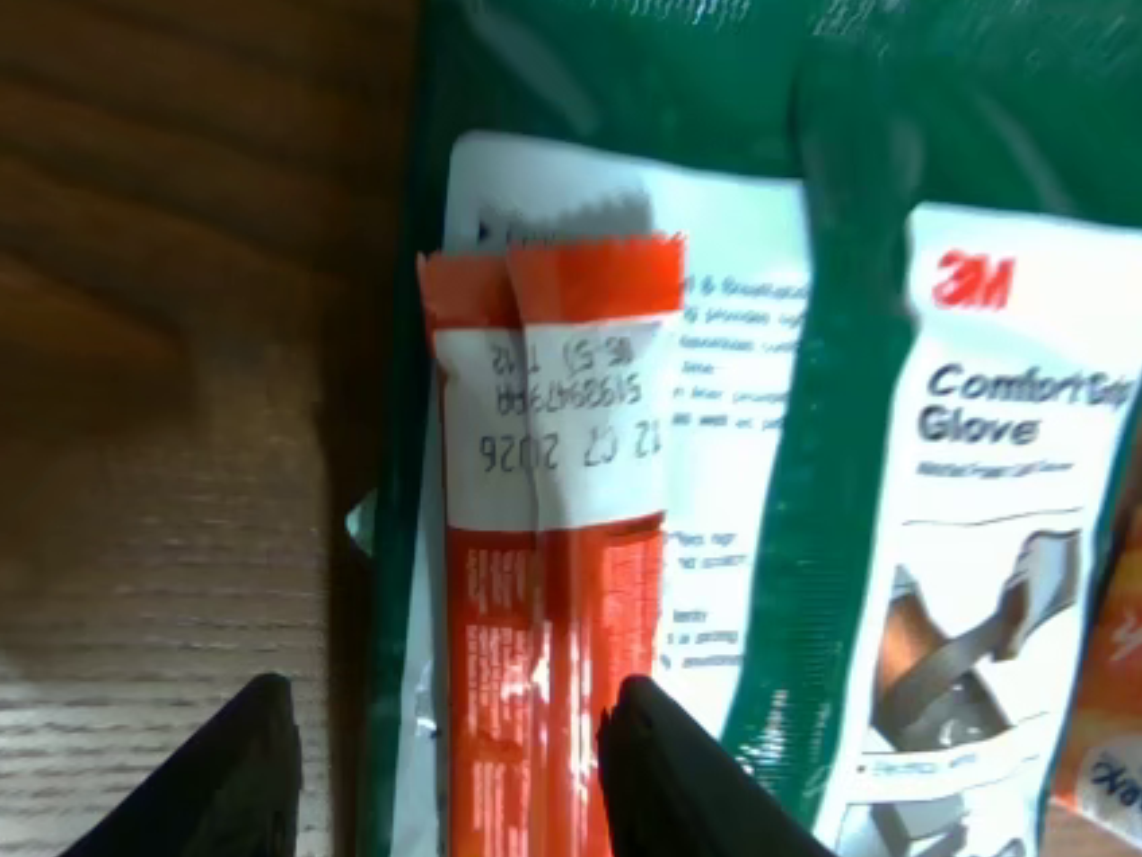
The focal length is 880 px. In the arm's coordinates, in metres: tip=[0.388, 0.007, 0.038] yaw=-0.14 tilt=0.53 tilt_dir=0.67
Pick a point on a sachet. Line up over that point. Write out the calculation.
Sachet: pixel (550, 467)
Spot straight below the gripper: (381, 664)
Gap right in the image ≈ 0.016 m
Gap up in the image ≈ 0.027 m
Image right, in the arm's axes = (cos(yaw), sin(yaw)) = (cos(-0.14), sin(-0.14)) = (0.990, -0.140)
Image up, in the arm's axes = (-sin(yaw), cos(yaw)) = (0.140, 0.990)
Move = gap right × image right + gap up × image up = 0.016 × (0.990, -0.140) + 0.027 × (0.140, 0.990) = (0.020, 0.024) m
Goal = tip + move = (0.388, 0.007) + (0.020, 0.024) = (0.408, 0.031) m
Distance to move = √(0.020² + 0.024²) = 0.031 m
Lined up already (within 0.02 m)? 0.031 ≥ 0.02, so no
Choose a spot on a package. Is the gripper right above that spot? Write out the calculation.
Package: pixel (868, 413)
Spot straight below the gripper: (381, 664)
Gap right in the image ≈ 0.064 m
Gap up in the image ≈ 0.032 m
Image right, in the arm's axes = (cos(yaw), sin(yaw)) = (cos(-0.14), sin(-0.14)) = (0.990, -0.140)
Image up, in the arm's axes = (-sin(yaw), cos(yaw)) = (0.140, 0.990)
Move = gap right × image right + gap up × image up = 0.064 × (0.990, -0.140) + 0.032 × (0.140, 0.990) = (0.068, 0.023) m
Goal = tip + move = (0.388, 0.007) + (0.068, 0.023) = (0.456, 0.030) m
Distance to move = √(0.068² + 0.023²) = 0.072 m
Lined up (within 0.02 m)? 0.072 ≥ 0.02, so no
